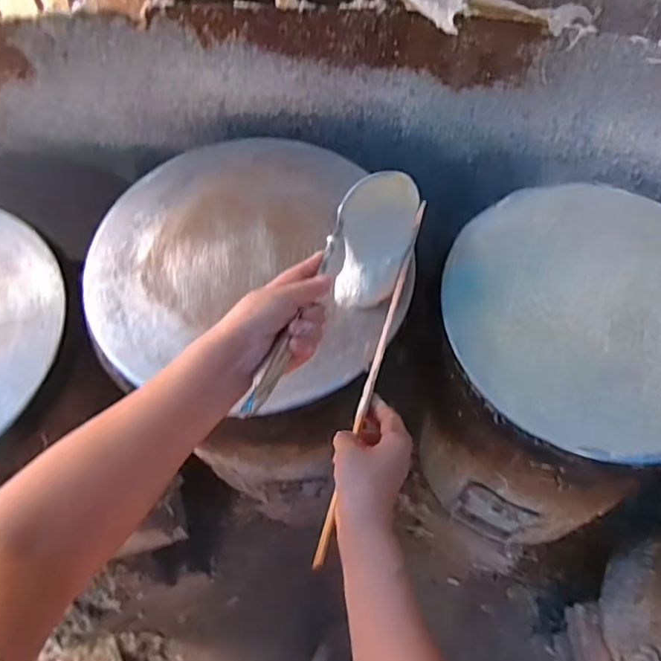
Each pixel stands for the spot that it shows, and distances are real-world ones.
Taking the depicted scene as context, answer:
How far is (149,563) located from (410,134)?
2.941ft

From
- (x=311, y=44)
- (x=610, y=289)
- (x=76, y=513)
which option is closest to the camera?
(x=76, y=513)

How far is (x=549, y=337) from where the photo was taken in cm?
61.9

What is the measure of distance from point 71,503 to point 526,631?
123.6 centimetres

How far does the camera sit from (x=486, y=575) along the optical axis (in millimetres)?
1298

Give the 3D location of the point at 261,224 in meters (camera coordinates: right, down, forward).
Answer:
(-0.081, -0.127, 0.690)

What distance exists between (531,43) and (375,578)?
653mm

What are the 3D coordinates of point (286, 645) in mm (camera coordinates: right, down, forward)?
(-100, 735, 1309)

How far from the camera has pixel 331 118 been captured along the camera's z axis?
85.1 cm

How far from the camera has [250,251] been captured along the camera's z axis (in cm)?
67.5

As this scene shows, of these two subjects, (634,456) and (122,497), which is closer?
(122,497)

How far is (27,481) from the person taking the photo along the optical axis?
1.189 feet

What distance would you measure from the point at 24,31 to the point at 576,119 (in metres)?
0.706

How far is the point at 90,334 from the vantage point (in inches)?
25.80

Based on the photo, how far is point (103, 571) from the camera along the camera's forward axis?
1058mm

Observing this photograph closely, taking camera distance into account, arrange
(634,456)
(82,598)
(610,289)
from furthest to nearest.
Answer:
1. (82,598)
2. (610,289)
3. (634,456)

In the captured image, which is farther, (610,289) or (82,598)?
(82,598)

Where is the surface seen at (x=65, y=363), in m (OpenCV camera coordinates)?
(-0.293, 0.038, 0.657)

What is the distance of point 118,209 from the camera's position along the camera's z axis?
2.403 feet

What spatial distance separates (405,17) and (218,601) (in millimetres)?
1277

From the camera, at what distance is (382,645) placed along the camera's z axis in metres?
0.409

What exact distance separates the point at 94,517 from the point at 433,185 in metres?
0.741

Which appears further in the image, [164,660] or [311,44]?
[164,660]
